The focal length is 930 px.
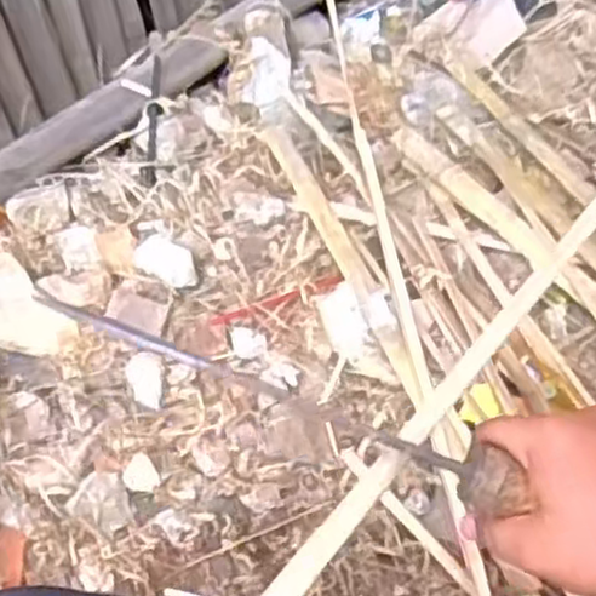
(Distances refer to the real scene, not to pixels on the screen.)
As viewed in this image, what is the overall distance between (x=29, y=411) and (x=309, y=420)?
25.7 centimetres

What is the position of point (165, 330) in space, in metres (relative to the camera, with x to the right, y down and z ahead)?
(-0.126, 0.033, 0.907)

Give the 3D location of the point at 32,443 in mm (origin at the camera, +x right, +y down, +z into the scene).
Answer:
(-240, 134, 850)

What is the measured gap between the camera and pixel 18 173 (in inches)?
38.05

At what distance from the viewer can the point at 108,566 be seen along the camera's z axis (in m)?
0.817

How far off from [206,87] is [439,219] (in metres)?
0.306

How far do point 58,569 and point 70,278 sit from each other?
28.0 cm

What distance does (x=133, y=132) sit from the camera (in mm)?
1035

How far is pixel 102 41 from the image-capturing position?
104.6cm

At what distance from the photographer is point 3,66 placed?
3.174ft

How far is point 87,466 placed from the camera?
85.5 centimetres

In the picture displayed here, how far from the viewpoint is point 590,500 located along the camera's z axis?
39.7cm

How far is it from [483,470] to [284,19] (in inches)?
31.60

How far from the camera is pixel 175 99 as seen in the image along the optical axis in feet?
3.463

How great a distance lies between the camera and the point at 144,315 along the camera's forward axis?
35.45 inches

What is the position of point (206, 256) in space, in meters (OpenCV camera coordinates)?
(-0.090, -0.039, 0.959)
